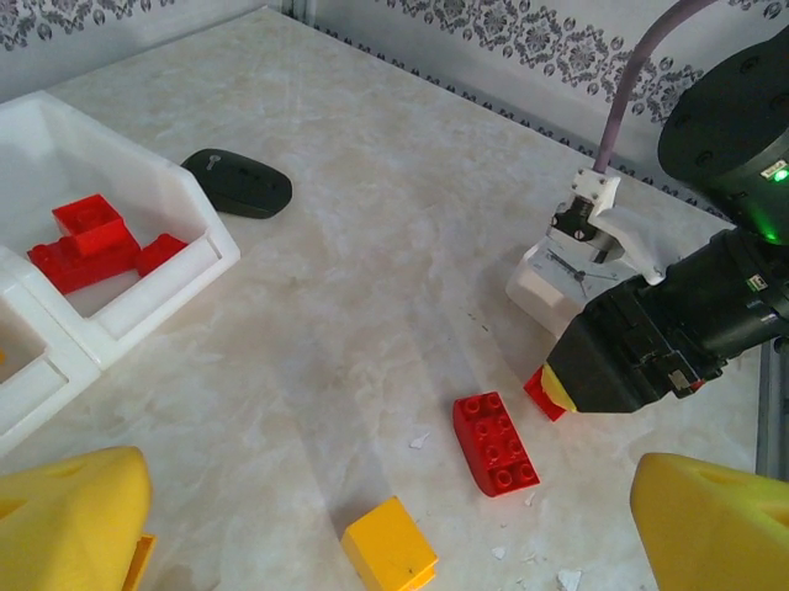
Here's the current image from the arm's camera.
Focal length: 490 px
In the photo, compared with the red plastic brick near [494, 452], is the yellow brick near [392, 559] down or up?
down

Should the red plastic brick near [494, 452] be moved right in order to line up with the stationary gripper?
Nope

